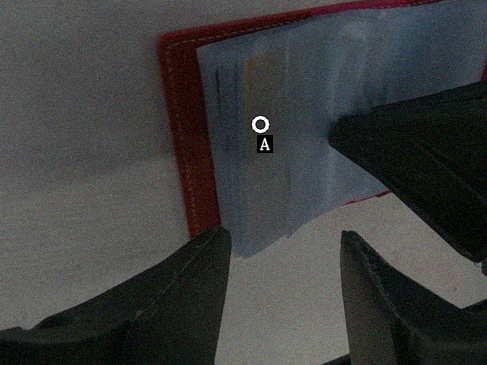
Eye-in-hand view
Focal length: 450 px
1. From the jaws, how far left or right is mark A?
10mm to the left
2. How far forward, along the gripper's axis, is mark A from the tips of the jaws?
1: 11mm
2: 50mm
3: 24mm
2: 50mm
